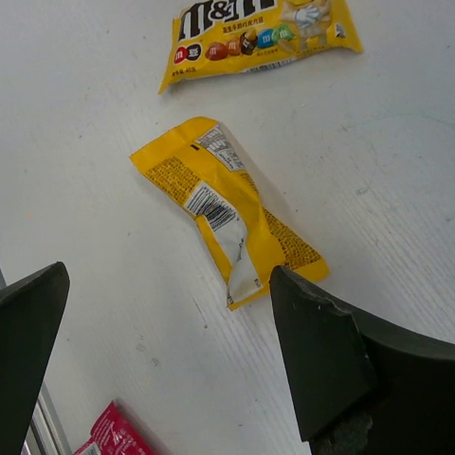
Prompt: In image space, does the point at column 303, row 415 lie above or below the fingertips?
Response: below

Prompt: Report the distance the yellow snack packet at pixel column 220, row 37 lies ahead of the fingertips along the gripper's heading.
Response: approx. 16.4cm

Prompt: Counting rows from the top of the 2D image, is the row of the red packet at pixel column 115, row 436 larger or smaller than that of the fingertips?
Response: larger

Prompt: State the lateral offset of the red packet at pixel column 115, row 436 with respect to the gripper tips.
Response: left by 4.4cm

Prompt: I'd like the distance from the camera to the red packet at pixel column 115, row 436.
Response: approx. 26.7cm

